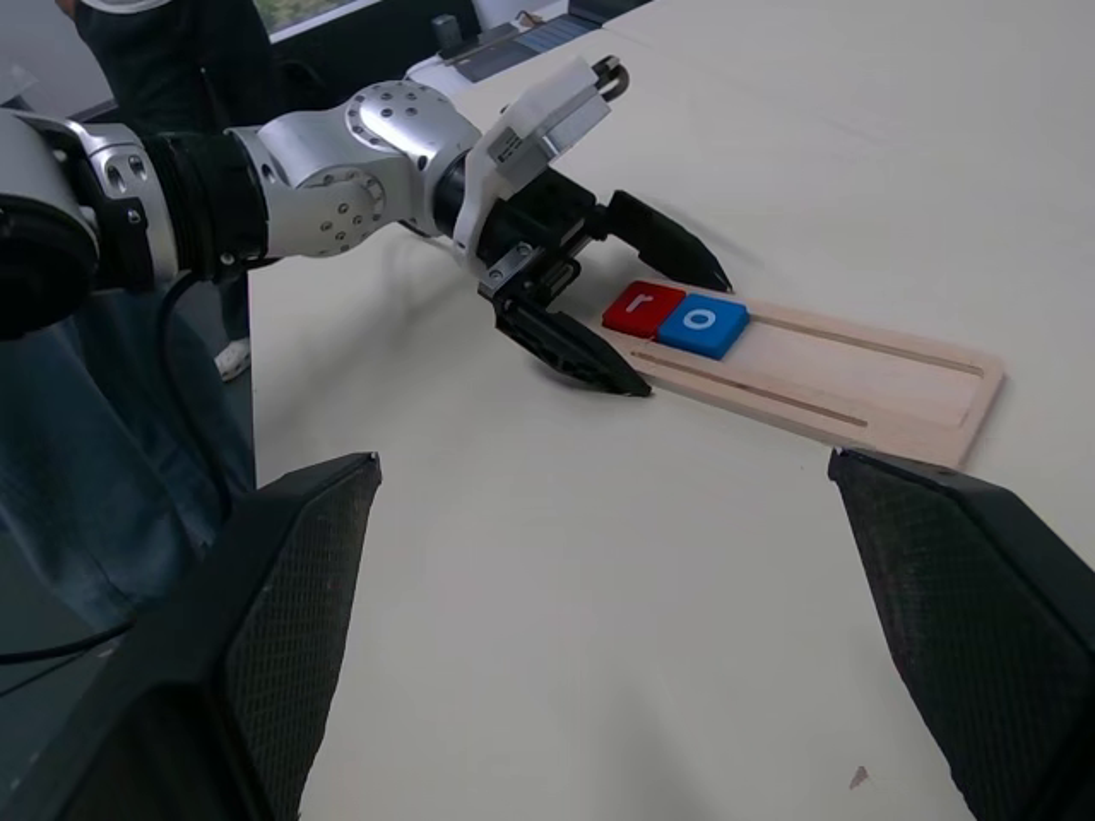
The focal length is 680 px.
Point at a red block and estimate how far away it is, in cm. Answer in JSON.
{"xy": [644, 307], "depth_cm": 32.3}
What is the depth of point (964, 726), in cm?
7.2
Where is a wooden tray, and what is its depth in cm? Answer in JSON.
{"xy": [818, 377], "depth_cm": 26.8}
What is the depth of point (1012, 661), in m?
0.064
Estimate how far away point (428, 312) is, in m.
0.394
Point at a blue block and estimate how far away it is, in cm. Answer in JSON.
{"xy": [705, 325], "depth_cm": 29.7}
